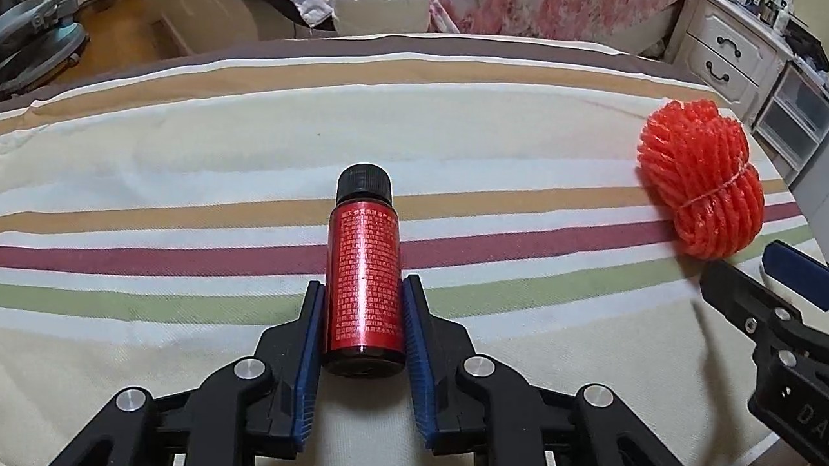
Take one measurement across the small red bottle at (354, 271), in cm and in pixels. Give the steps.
Physical size ≈ 2.2 cm
Edges: (326, 271), (401, 271)
Size in pixels = 401 − 326 = 75 px
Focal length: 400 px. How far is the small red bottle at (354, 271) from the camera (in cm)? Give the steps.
Depth = focal length × physical size / size in pixels = 400 × 2.2 / 75 = 11.7 cm
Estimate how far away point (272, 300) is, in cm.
12.7
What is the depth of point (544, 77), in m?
0.216
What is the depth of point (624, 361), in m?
0.109
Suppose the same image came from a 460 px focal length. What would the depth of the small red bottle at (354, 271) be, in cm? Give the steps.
Depth = focal length × physical size / size in pixels = 460 × 2.2 / 75 = 13.5 cm
